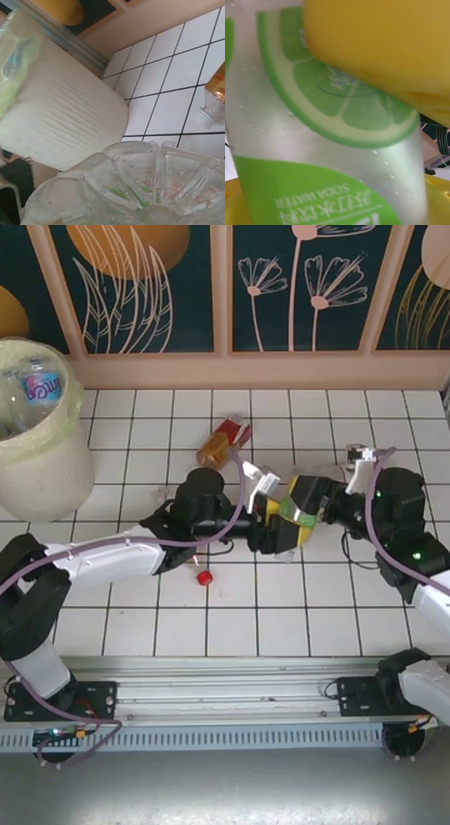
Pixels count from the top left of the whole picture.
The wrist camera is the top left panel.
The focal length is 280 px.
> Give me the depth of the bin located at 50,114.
52.8 cm
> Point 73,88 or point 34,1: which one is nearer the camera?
point 73,88
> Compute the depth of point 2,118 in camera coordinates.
49.9 cm
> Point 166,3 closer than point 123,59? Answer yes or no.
yes
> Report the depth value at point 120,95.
73.1 cm
